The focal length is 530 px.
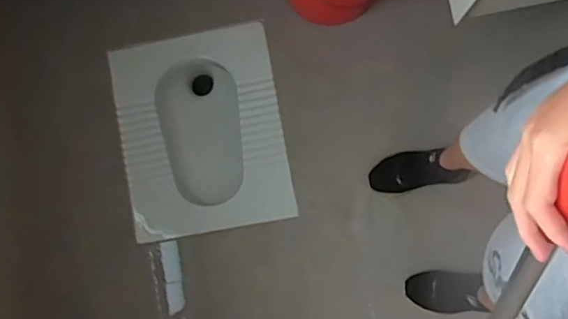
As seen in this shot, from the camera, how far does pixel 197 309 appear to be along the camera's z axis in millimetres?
1719

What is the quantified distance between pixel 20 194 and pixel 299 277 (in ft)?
2.94

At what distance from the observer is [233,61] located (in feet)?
4.96

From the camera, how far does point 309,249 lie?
1.48 meters

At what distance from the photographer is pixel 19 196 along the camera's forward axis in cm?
162.4

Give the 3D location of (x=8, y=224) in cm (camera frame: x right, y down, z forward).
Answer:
(-83.5, 19.6, 158.5)

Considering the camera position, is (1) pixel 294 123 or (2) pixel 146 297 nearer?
(1) pixel 294 123

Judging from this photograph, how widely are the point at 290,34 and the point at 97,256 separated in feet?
3.02

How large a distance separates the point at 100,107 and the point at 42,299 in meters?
0.62

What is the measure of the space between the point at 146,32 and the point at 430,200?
100.5cm

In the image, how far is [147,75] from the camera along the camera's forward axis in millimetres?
1511

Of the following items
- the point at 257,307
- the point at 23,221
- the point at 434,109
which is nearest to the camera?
the point at 434,109

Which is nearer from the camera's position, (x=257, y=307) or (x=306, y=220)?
(x=306, y=220)

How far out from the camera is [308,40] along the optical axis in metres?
1.50

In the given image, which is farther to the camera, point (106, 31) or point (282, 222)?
point (106, 31)

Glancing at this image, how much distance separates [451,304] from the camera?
53.72 inches

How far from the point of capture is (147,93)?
59.94 inches

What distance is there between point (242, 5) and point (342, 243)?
792 mm

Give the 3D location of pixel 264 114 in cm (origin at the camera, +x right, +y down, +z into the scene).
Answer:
(-5.7, -12.9, 150.5)

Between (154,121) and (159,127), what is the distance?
0.03 meters

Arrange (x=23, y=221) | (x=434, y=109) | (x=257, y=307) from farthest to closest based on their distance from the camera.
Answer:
(x=257, y=307) → (x=23, y=221) → (x=434, y=109)

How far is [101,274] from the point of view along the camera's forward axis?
166.6 cm

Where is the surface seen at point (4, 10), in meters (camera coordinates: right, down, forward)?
(-0.787, -0.421, 1.485)
